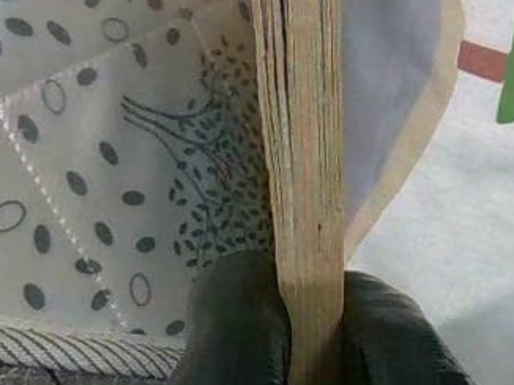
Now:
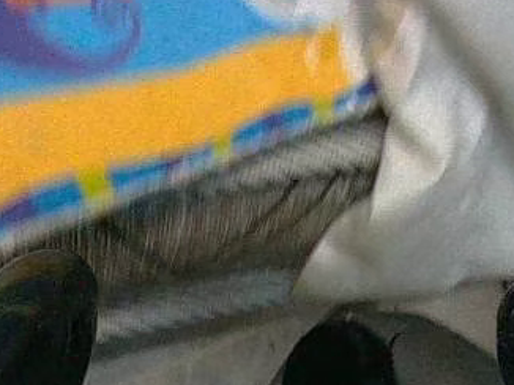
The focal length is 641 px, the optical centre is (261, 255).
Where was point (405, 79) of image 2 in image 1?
hidden
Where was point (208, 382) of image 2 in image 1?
out of view
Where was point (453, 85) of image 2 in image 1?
hidden
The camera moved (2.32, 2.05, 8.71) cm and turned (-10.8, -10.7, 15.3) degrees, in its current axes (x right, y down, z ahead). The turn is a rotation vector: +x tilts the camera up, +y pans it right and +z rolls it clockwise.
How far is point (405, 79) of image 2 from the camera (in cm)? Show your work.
In image 1: hidden, so can't triangulate
Estimated depth ≈ 15.0 cm
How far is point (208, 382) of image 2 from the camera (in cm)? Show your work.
In image 1: out of view, so can't triangulate
Estimated depth ≈ 63.7 cm
